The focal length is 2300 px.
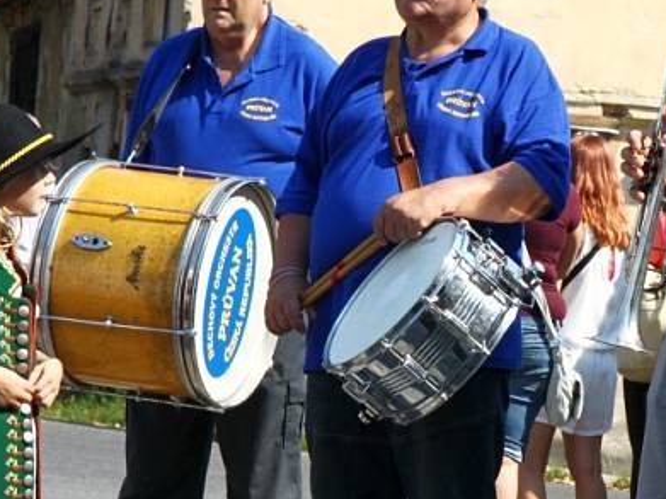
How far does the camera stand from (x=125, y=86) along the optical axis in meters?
21.3

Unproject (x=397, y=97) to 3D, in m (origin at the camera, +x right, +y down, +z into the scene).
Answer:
(0.16, -0.38, 5.82)

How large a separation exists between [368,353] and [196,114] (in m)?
2.01

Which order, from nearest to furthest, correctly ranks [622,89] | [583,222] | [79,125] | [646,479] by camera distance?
[646,479] → [583,222] → [622,89] → [79,125]

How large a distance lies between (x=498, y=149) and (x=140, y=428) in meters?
1.91

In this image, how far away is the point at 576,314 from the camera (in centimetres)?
975

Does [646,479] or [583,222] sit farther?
[583,222]

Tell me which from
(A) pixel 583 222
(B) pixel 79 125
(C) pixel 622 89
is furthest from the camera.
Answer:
(B) pixel 79 125

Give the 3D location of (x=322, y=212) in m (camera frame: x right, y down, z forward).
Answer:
(-0.03, -0.10, 5.93)

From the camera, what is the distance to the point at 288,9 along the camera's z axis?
1712 centimetres

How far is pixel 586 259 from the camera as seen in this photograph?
9774mm

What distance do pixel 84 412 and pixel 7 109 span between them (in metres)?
10.8

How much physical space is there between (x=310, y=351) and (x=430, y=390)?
0.67 meters

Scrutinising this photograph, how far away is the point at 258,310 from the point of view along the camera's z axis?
22.6 ft

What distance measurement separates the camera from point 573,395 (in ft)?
31.0

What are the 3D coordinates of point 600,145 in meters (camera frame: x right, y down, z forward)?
(1.15, -0.45, 9.88)

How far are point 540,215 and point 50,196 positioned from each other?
5.19 feet

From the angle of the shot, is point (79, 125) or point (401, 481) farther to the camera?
point (79, 125)

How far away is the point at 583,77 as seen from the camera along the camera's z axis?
57.3 ft

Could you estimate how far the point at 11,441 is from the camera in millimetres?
5429

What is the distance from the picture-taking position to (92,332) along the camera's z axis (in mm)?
6506

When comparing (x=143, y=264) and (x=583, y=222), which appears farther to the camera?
(x=583, y=222)

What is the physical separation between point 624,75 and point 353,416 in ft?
39.2
